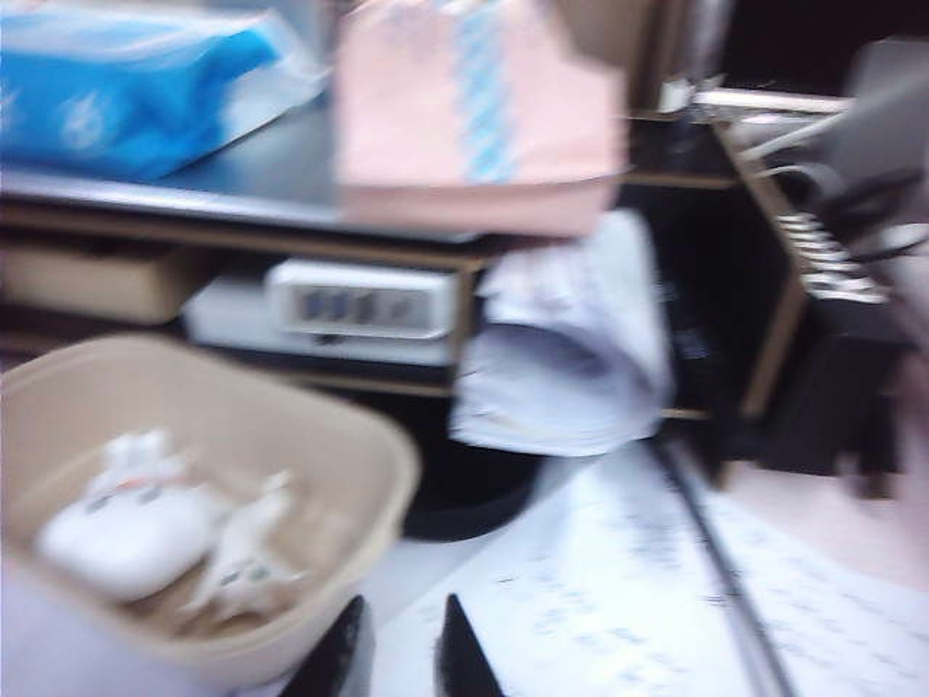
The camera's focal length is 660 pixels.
1. How deep is the round white doll at x=124, y=536 relative to the fingertips, in the gripper's pointing direction?
3.9 inches
2. Quick one: is the round white doll at x=124, y=536 leftward of the tool tip?
yes
